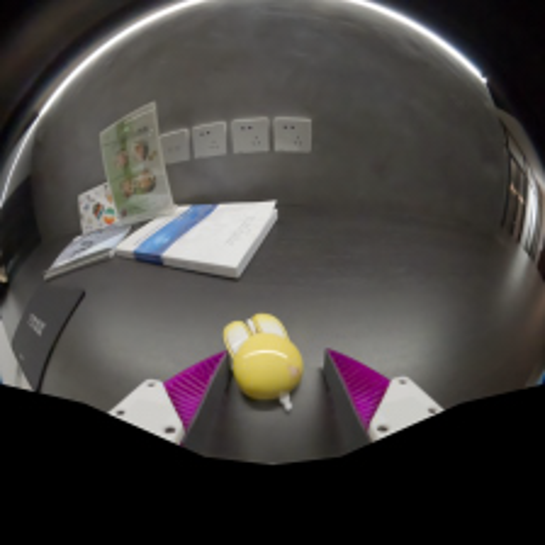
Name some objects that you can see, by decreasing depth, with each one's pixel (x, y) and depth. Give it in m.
white wall socket: [176, 147], 0.445 m
white wall socket: [210, 139], 0.438 m
white wall socket: [251, 135], 0.433 m
white wall socket: [293, 135], 0.431 m
thin booklet: [132, 159], 0.389 m
white book: [212, 239], 0.352 m
yellow computer mouse: [266, 361], 0.149 m

